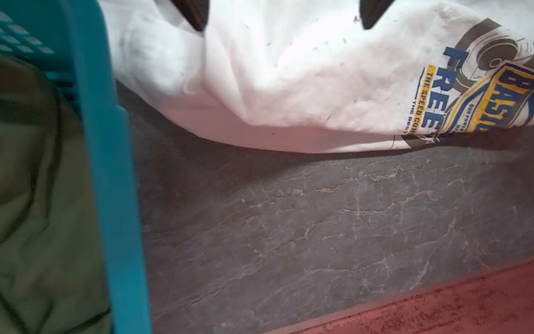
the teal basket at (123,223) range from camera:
130 mm
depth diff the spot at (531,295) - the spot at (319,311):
62 mm
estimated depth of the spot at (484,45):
231 mm
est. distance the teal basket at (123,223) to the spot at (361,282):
294 mm
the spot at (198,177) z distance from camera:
239 mm
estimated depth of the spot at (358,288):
323 mm
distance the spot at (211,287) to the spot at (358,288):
184 mm
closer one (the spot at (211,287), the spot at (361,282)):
The spot at (211,287)
